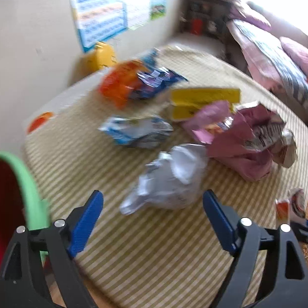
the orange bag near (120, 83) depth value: 0.244 m
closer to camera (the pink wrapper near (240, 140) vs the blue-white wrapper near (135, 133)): the pink wrapper
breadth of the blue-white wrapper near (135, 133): 0.038 m
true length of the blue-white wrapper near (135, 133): 0.089 m
